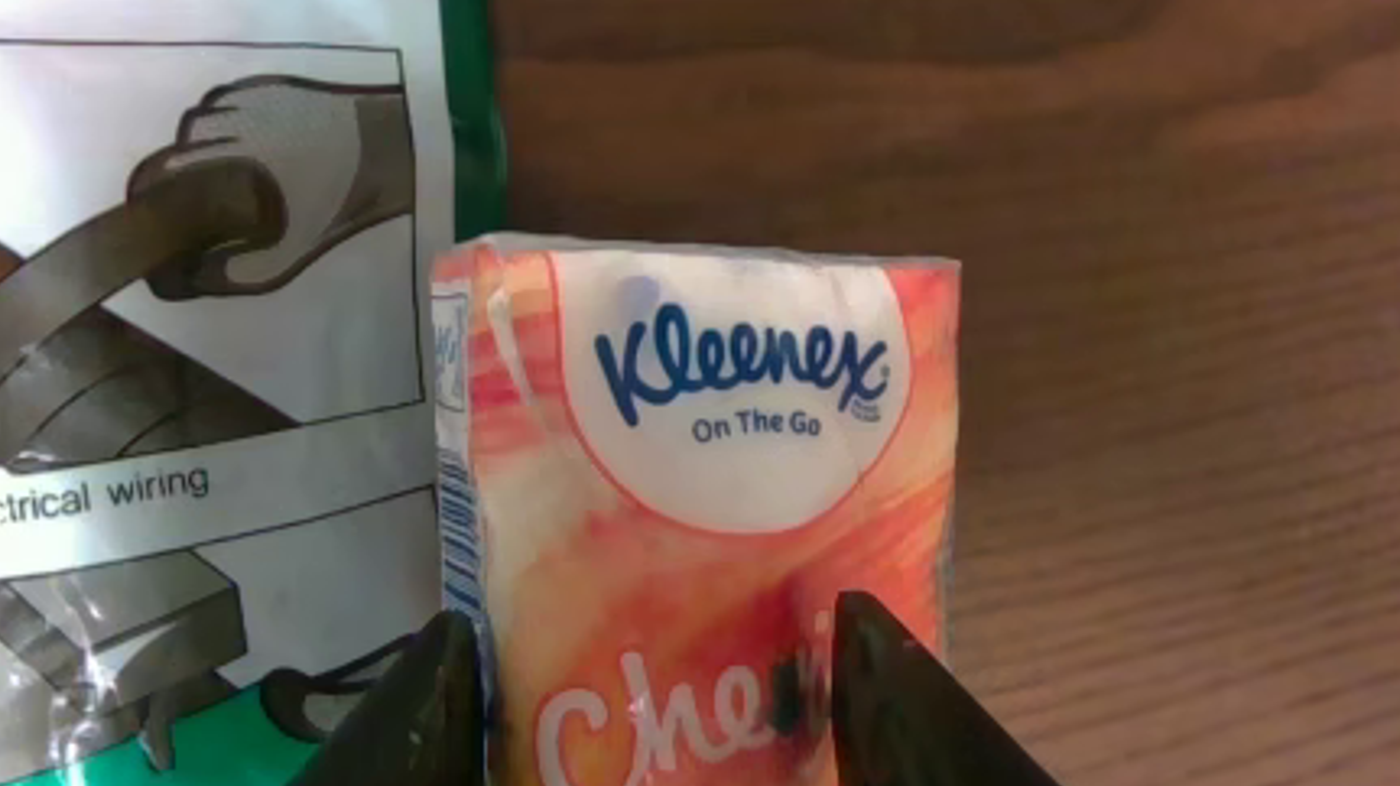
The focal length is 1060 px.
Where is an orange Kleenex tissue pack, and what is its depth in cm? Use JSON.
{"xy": [696, 397], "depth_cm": 8.9}
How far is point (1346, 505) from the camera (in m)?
0.151
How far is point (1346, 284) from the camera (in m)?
0.149
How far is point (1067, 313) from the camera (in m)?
0.140
